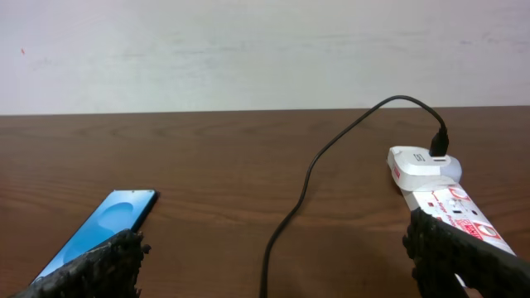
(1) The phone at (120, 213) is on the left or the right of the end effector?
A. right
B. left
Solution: B
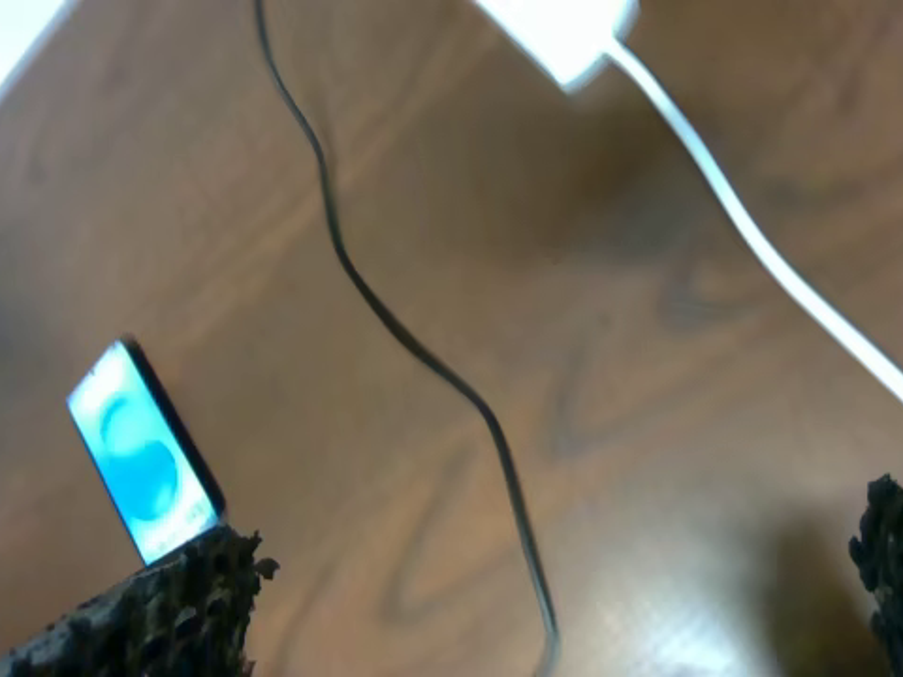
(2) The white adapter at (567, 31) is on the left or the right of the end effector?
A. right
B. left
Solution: A
